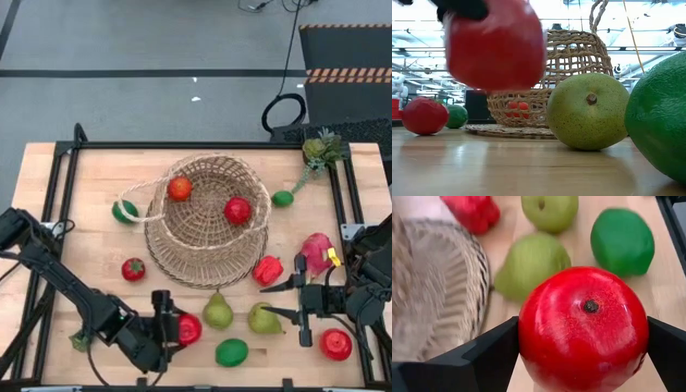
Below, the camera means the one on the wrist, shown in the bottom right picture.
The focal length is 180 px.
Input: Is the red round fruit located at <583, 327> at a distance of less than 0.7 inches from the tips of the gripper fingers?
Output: Nope.
